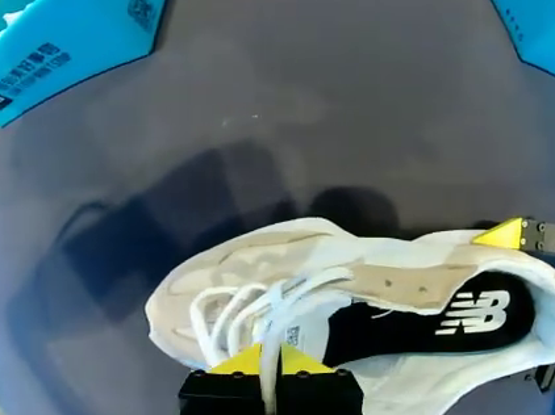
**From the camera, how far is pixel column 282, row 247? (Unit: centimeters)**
16.2 centimeters

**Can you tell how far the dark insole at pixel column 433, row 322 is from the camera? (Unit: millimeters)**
151 millimeters

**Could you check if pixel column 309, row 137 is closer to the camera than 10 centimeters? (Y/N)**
N

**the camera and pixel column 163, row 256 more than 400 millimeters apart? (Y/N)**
N

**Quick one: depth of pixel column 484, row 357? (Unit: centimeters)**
11.7 centimeters

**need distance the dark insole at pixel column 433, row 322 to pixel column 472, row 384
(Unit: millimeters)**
53 millimeters

